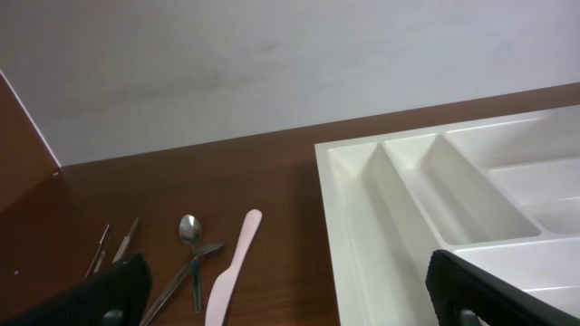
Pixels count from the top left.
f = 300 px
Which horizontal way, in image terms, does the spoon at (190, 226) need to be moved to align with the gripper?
Right.
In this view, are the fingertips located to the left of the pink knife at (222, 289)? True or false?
False.
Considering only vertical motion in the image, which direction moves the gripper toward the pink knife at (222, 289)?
Down.
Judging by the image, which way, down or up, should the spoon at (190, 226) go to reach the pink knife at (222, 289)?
Down.
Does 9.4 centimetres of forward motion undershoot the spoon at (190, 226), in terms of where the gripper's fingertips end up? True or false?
True.
